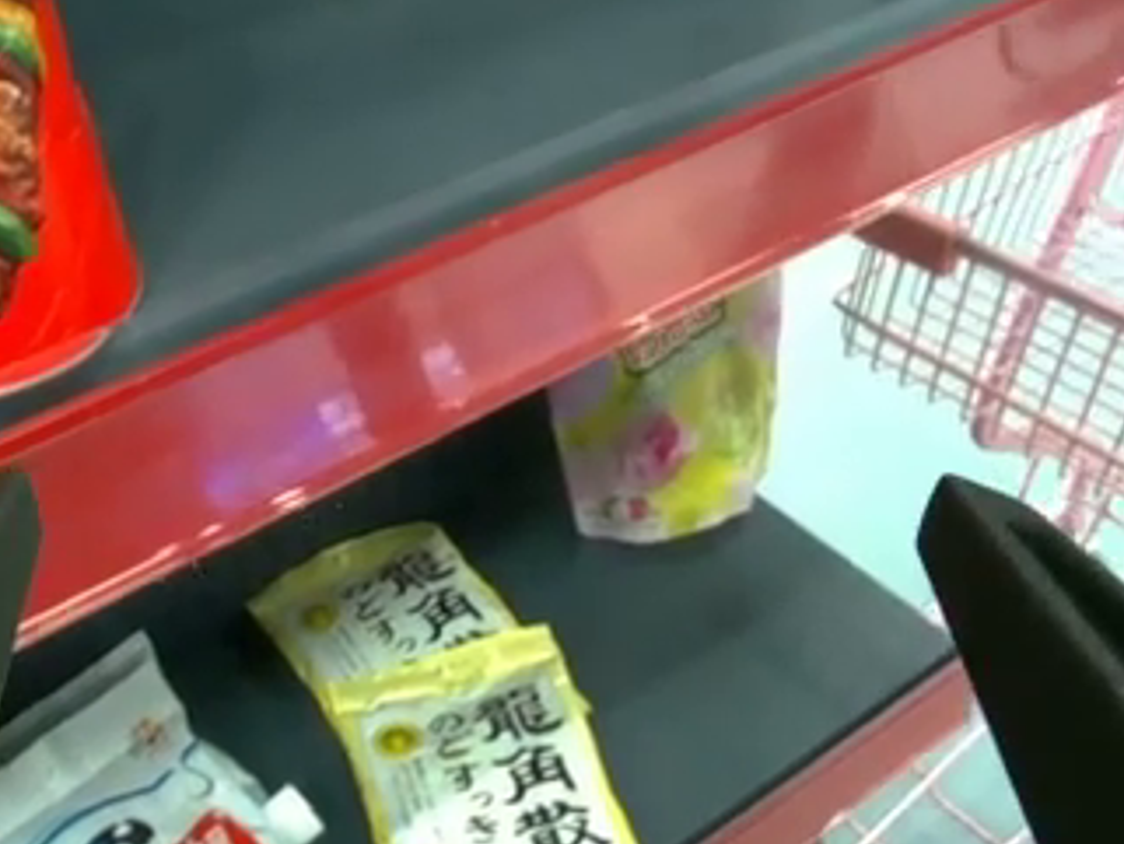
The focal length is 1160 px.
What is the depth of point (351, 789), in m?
0.640
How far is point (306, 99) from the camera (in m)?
0.314
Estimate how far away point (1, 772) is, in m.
0.608
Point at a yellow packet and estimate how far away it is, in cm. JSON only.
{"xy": [498, 824], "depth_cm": 59.6}
